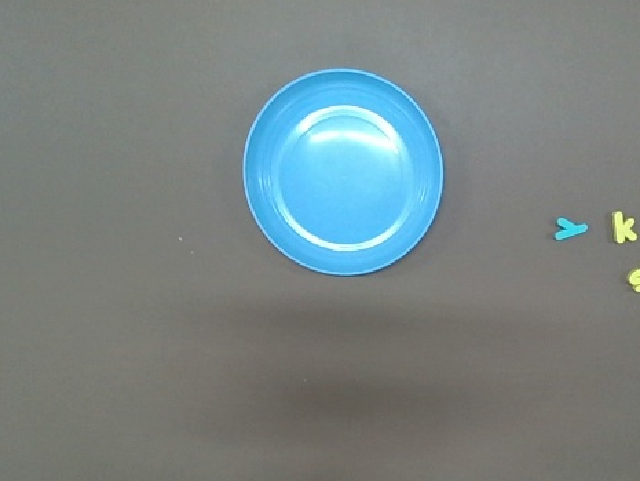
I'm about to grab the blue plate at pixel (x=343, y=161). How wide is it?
19.8cm, roughly.

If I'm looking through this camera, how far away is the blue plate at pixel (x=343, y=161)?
It's roughly 54.1cm from the lens.

